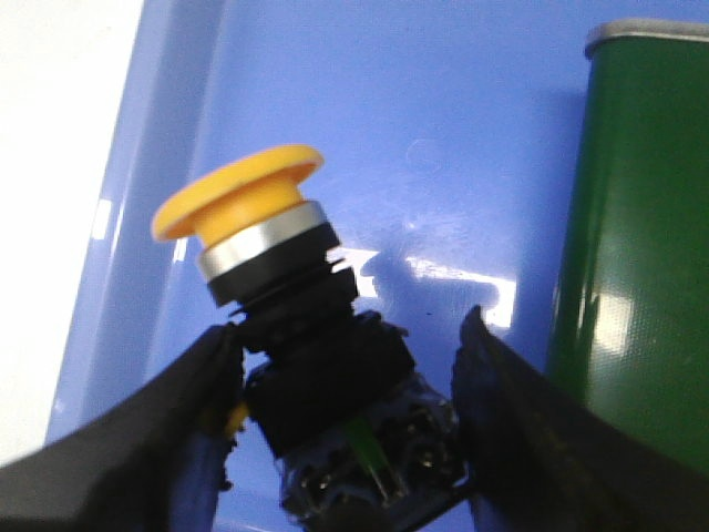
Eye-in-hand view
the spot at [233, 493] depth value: 23 cm
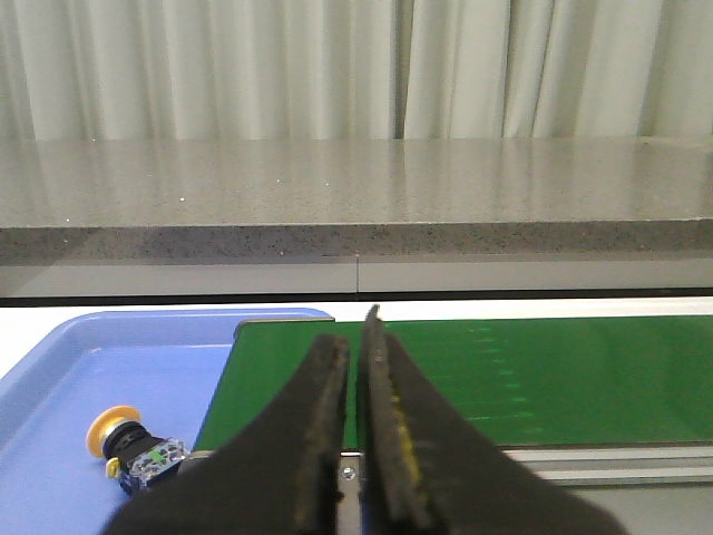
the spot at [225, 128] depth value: 109 cm
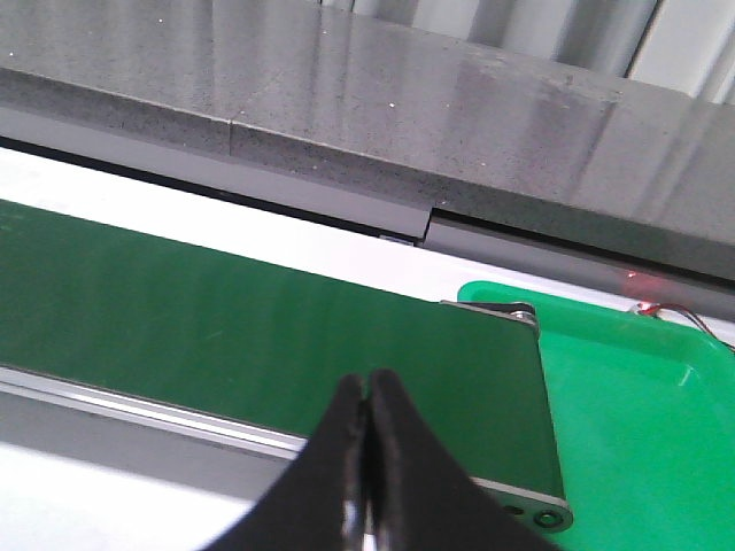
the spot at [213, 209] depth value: 60 cm
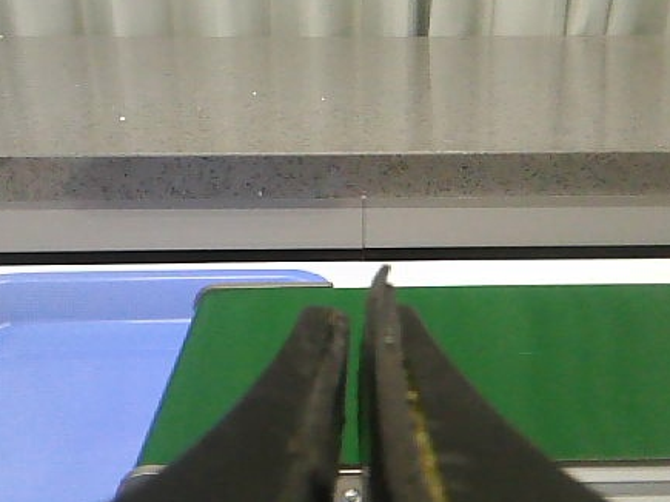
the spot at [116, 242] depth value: 64 cm
